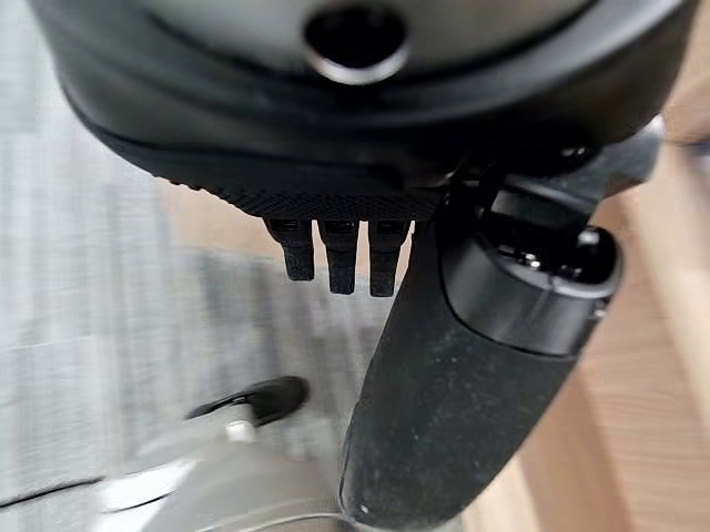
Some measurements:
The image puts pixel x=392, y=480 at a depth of 10 cm.
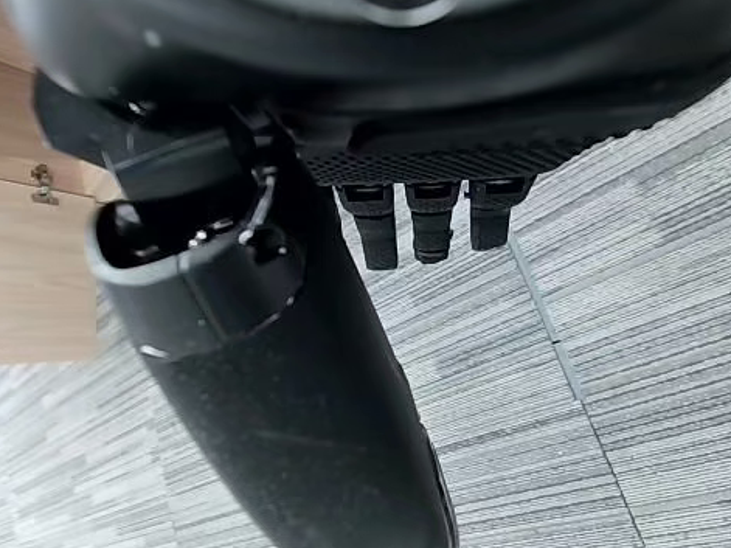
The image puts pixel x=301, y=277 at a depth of 6 cm.
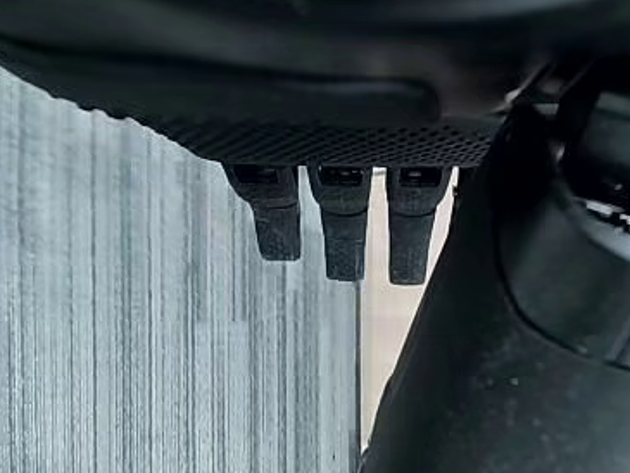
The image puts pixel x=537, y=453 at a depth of 7 cm.
